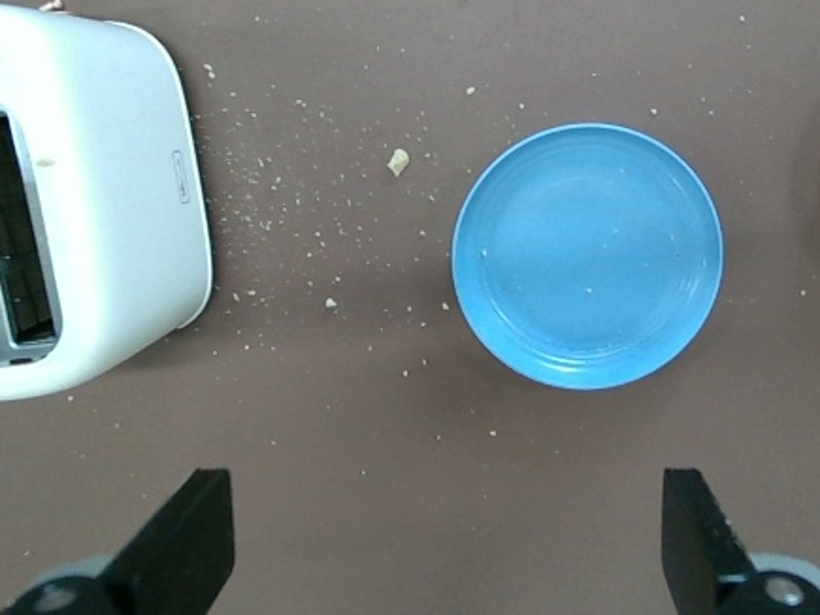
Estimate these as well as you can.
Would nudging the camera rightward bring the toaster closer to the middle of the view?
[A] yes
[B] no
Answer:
B
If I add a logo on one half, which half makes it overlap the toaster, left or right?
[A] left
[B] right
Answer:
A
